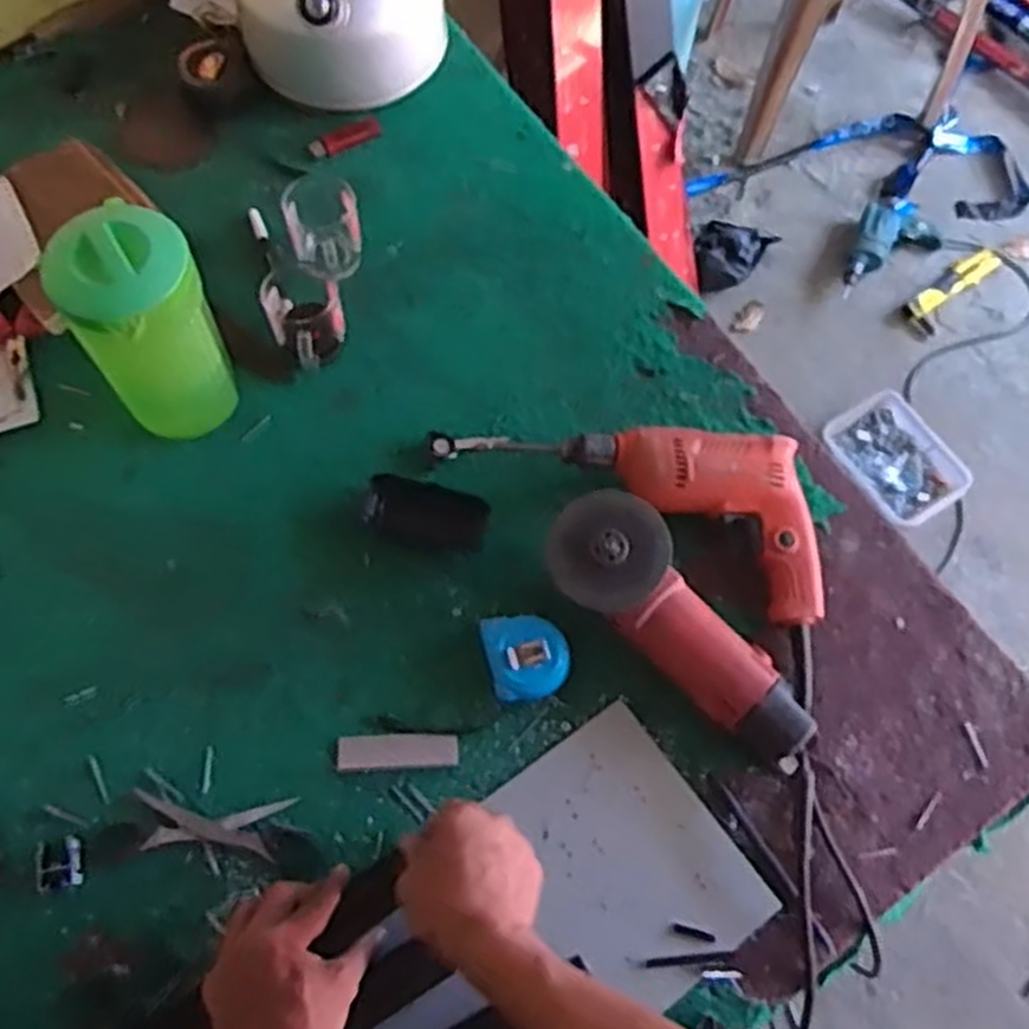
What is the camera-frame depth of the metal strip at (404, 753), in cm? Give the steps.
Edge pixels: (336, 755), (458, 748)
Physical size parallel to the image plane ≈ 10.0 cm
Size in the image = √((458 - 336)² + (755 - 748)²) = 122 px
Focal length ≈ 910 px
Depth = focal length × physical size / size in the image = 910 × 10.0 / 122 = 74.6 cm
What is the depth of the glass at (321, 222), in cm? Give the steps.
Edge pixels: (321, 175), (321, 280)
Physical size parallel to the image plane ≈ 10.3 cm
Size in the image = 280 - 175 = 105 px
Depth = focal length × physical size / size in the image = 910 × 10.3 / 105 = 89.3 cm
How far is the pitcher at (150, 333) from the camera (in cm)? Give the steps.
Edge pixels: (81, 212), (222, 425)
Physical size parallel to the image plane ≈ 21.4 cm
Size in the image = √((222 - 81)² + (425 - 212)²) = 255 px
Depth = focal length × physical size / size in the image = 910 × 21.4 / 255 = 76.4 cm
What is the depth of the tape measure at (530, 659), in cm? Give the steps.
Edge pixels: (485, 659), (570, 659)
Physical size parallel to the image plane ≈ 7.1 cm
Size in the image = 570 - 485 = 85 px
Depth = focal length × physical size / size in the image = 910 × 7.1 / 85 = 76.0 cm
